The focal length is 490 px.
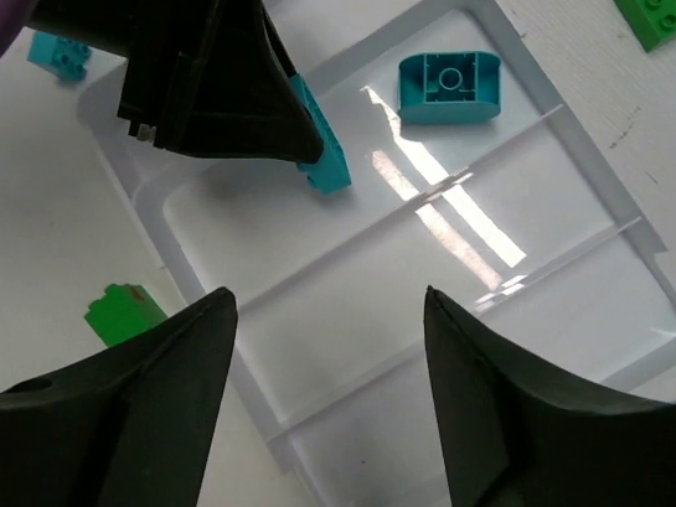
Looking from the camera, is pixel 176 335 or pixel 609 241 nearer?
pixel 176 335

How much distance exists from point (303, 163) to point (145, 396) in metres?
0.19

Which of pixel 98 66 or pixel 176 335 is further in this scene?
pixel 98 66

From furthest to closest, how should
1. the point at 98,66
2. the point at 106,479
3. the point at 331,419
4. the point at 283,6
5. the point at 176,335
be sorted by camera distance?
1. the point at 98,66
2. the point at 283,6
3. the point at 331,419
4. the point at 176,335
5. the point at 106,479

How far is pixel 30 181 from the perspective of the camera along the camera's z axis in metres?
0.38

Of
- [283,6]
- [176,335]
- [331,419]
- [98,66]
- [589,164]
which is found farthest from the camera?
[98,66]

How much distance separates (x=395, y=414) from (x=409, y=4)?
28.0 cm

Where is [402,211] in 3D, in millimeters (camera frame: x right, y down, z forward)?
(43, -28, 324)

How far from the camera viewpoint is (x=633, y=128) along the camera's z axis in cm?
30.8

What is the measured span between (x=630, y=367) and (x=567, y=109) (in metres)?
0.16

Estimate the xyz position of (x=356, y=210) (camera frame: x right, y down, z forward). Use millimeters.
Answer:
(13, -30, 331)

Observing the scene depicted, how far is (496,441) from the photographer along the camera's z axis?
81 millimetres

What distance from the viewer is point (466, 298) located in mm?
316

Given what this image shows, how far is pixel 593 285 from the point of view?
0.30m

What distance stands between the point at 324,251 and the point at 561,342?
0.540ft

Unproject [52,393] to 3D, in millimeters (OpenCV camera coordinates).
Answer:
(-41, 20, 70)

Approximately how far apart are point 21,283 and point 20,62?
175 millimetres

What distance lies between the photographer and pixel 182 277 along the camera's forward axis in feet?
1.08

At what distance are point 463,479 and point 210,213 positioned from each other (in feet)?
0.92

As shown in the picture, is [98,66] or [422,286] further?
[98,66]

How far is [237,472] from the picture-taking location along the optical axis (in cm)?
33.8

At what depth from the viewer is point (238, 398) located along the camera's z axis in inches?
12.63

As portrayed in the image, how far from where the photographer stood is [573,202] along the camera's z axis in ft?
1.01
